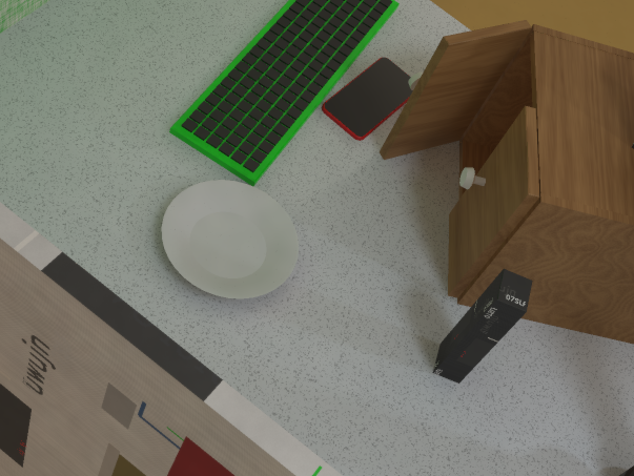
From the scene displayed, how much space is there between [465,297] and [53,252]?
75.0 cm

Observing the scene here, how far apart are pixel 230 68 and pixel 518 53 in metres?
0.385

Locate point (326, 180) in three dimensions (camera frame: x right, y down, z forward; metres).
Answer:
(0.013, -0.077, 1.400)

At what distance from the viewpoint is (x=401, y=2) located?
5.337ft

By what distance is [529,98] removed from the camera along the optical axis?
1.412 metres

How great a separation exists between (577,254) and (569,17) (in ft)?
5.427

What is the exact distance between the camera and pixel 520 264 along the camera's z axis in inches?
49.86

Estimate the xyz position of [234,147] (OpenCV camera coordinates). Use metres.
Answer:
(-0.106, -0.117, 1.368)

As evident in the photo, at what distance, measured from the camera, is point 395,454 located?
1.215 meters

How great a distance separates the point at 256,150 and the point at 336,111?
15.1cm

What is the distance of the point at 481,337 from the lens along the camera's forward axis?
1.200 meters

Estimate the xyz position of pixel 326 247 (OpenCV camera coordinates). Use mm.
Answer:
(12, 12, 1342)

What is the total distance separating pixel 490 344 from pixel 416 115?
0.335 meters

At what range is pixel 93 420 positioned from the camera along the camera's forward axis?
784 millimetres

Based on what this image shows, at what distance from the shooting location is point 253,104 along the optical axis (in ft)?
4.633

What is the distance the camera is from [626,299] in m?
1.312

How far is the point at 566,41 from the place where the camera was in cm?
131.9
